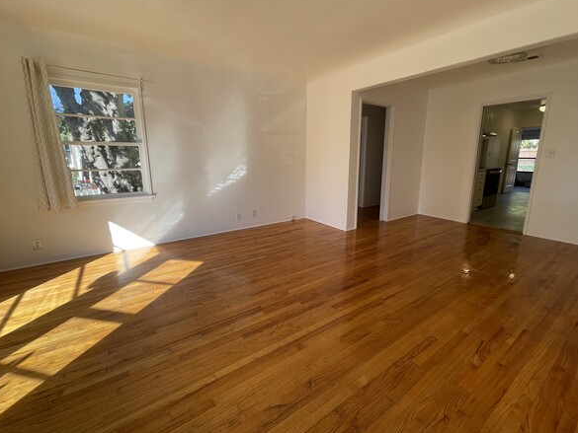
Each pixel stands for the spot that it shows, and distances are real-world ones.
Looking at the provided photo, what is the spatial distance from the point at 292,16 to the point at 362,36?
2.84ft

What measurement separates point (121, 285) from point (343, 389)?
7.82 feet

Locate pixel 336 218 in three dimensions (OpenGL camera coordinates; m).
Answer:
(0.85, -0.03, -4.65)

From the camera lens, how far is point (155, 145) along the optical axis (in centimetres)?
365

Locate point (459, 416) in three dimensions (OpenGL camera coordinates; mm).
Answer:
(885, -1034, -1351)

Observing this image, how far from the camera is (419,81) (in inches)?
175

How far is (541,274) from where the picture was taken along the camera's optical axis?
112 inches

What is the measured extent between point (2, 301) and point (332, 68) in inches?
185

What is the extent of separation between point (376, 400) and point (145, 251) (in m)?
3.37

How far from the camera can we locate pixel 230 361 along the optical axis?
5.72 feet

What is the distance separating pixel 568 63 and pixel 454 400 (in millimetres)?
4892

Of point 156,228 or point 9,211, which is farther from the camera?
point 156,228

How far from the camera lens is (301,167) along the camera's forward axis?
507cm

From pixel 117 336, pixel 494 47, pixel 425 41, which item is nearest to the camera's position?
pixel 117 336

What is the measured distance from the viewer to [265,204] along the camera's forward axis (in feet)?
15.7

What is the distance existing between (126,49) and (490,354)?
4.79 meters

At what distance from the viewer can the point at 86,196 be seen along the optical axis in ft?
11.4

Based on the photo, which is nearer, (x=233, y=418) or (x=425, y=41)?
(x=233, y=418)

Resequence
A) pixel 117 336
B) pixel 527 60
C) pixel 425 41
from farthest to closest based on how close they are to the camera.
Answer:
1. pixel 527 60
2. pixel 425 41
3. pixel 117 336

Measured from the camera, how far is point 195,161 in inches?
156

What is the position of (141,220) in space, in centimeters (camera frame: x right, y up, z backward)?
(-206, -5, -375)

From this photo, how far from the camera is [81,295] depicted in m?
2.57

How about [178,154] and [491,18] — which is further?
[178,154]
